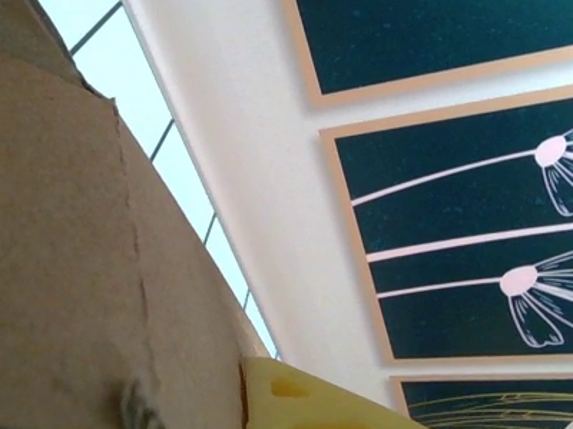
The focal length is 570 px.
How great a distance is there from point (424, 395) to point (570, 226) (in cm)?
29.3

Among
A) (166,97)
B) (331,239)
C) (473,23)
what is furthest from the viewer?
(331,239)

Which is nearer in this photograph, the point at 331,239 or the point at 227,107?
the point at 227,107

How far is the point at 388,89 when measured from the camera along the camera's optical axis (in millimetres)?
455

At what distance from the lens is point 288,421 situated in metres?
0.07

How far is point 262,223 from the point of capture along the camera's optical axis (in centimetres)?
56.0

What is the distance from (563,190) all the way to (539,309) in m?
0.15

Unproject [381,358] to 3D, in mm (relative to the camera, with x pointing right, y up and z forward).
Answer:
(108, -165, 676)

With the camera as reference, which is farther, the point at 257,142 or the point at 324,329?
the point at 324,329

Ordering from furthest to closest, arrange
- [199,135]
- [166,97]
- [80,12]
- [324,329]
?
[324,329] > [199,135] > [166,97] > [80,12]

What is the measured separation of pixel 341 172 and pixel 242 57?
0.449ft

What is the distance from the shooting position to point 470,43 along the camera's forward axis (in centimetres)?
42.4

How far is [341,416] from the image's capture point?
0.247 feet

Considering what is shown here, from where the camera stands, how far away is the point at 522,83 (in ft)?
1.44

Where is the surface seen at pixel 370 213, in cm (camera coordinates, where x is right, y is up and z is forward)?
(7.7, 0.1, 54.0)

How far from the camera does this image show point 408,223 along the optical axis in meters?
0.54

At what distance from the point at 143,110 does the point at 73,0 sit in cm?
9.4

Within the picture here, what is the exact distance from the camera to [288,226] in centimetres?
56.1

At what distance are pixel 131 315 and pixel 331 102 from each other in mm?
426

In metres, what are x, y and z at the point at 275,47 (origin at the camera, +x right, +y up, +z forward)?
(-0.009, 0.131, 0.441)

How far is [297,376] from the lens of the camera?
87 millimetres

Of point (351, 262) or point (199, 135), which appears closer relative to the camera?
point (199, 135)

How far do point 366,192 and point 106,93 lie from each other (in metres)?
0.26
